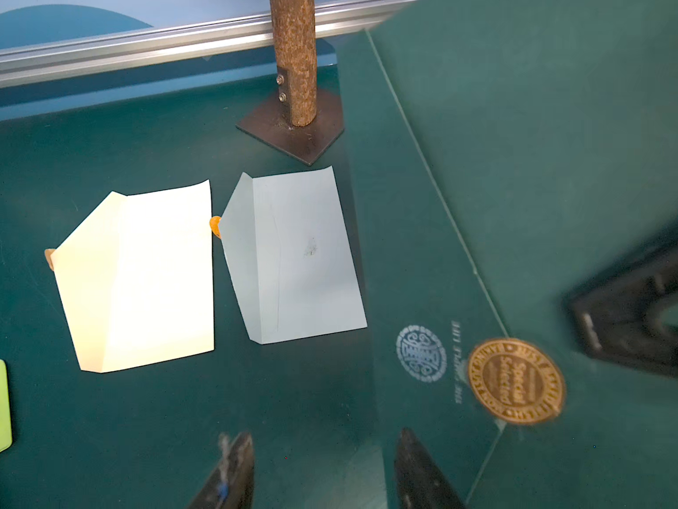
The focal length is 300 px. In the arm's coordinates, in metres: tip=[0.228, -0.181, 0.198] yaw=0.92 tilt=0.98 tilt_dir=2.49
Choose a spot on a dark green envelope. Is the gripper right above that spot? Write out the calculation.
Dark green envelope: pixel (548, 162)
Going straight down, the gripper lands at: (324, 442)
Error right in the picture ≈ 0.063 m
Error up in the picture ≈ 0.062 m
Picture right, in the arm's axes = (cos(yaw), sin(yaw)) = (cos(0.92), sin(0.92)) = (0.606, 0.796)
Picture up, in the arm's axes = (-sin(yaw), cos(yaw)) = (-0.796, 0.606)
Move = error right · picture right + error up · picture up = 0.063 · (0.606, 0.796) + 0.062 · (-0.796, 0.606) = (-0.011, 0.088) m
Target = tip + move = (0.228, -0.181) + (-0.011, 0.088) = (0.217, -0.093) m
Length of the move = √((-0.011)² + 0.088²) = 0.089 m
Lined up (within 0.02 m)? 0.089 ≥ 0.02, so no
